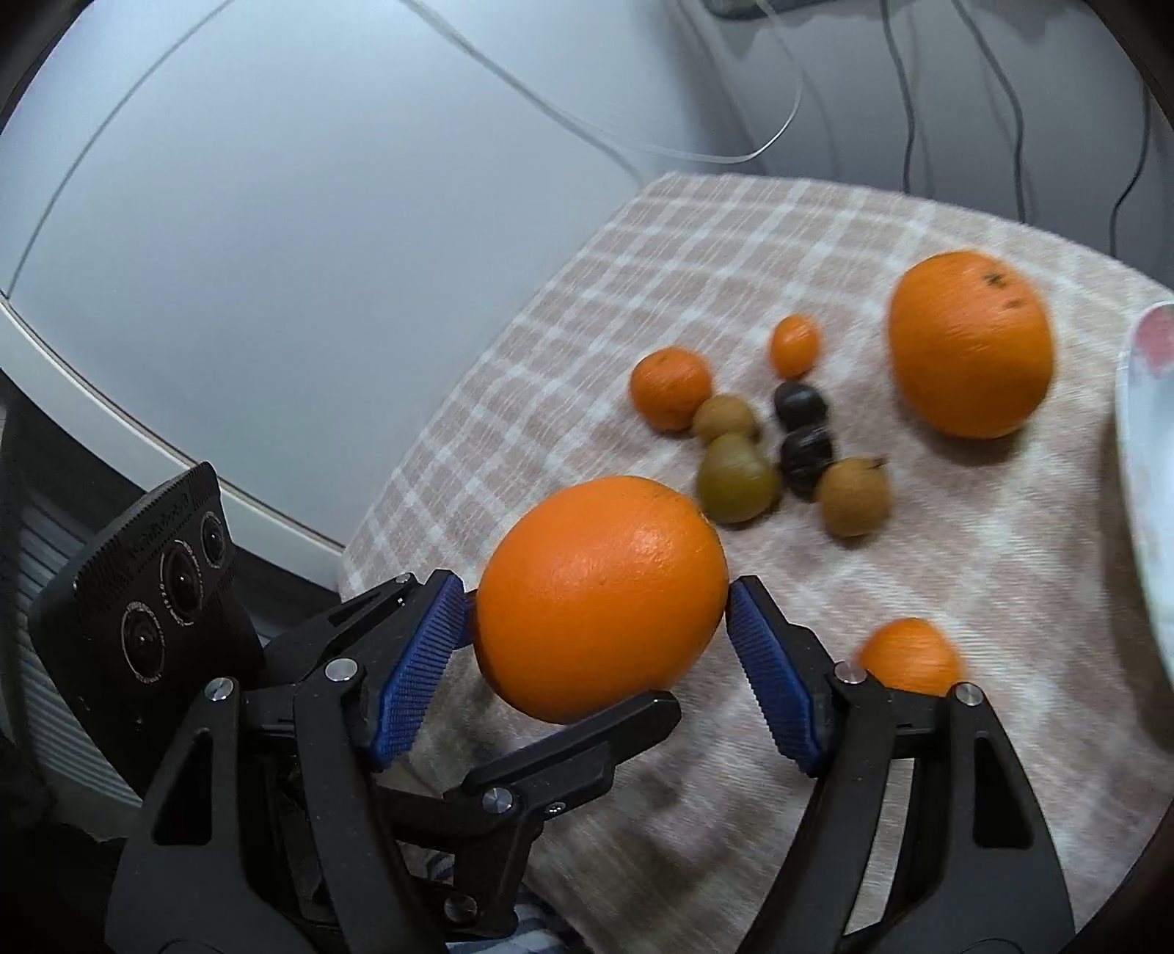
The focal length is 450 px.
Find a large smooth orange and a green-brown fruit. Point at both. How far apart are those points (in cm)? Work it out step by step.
Large smooth orange: pixel (601, 597), depth: about 9.6 cm
Green-brown fruit: pixel (739, 485), depth: about 15.8 cm
Gap in the image plane: about 5.6 cm
Depth gap = 15.8 - 9.6 = 6.2 cm
Total distance = sqrt(gap in the image plane^2 + depth gap^2) = sqrt(5.6^2 + 6.2^2) = 8.4 cm
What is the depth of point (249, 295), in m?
0.23
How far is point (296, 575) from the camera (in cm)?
32.9
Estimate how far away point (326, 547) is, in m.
0.34
